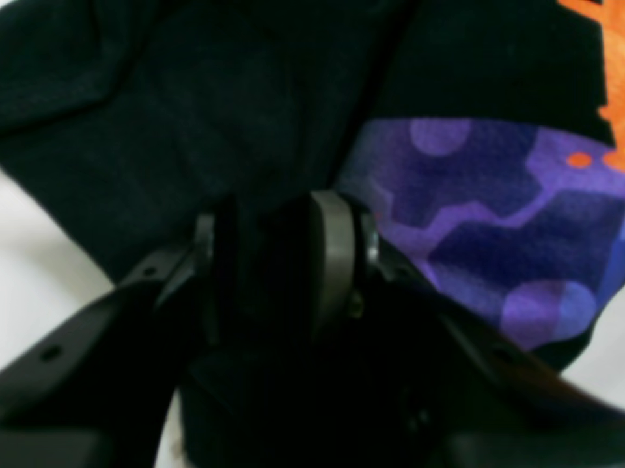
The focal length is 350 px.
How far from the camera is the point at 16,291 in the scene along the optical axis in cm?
12.7

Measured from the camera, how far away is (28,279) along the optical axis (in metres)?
0.127

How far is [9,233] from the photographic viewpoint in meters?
0.129

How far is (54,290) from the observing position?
12.7cm

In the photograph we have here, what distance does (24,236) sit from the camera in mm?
129

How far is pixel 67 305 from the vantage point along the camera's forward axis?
4.98 inches

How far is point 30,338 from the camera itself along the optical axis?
4.93 inches

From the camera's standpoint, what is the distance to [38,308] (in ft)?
0.415

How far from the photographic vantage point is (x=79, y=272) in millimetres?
127
